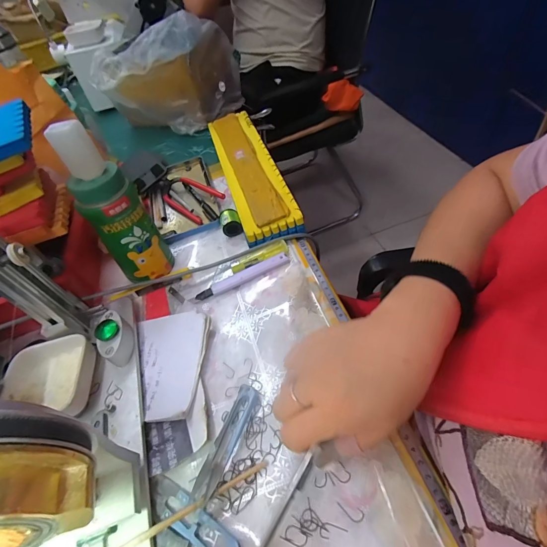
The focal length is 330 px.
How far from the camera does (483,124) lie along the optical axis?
1057 millimetres

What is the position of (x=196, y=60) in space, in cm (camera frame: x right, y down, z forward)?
(-14.3, -39.5, 61.0)

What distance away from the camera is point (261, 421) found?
0.30m

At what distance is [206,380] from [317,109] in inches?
39.37

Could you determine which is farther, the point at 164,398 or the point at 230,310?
the point at 230,310

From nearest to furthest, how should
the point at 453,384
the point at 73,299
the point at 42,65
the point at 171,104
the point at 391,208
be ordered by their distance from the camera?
the point at 453,384 → the point at 73,299 → the point at 171,104 → the point at 42,65 → the point at 391,208

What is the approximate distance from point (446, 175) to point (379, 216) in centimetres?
39.0

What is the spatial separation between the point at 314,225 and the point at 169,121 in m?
0.86

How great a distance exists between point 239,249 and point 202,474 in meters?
0.27

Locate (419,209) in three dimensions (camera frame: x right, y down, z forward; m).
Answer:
(0.639, -0.279, 1.438)

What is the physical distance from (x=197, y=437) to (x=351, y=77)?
1056mm

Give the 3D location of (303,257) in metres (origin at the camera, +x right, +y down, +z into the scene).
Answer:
(0.039, -0.021, 0.422)

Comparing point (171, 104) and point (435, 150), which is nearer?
point (171, 104)

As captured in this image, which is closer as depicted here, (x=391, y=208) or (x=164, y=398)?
(x=164, y=398)

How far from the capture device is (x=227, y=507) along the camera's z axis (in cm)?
26.7

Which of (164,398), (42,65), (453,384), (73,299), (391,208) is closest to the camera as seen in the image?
(453,384)

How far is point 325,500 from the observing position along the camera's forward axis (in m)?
0.26

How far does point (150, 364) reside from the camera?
353 mm

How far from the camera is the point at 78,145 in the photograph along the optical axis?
1.063 feet

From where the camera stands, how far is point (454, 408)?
0.772 ft

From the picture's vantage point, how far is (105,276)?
462 mm

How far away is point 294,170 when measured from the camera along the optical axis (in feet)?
5.65

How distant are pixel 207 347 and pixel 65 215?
0.21 m
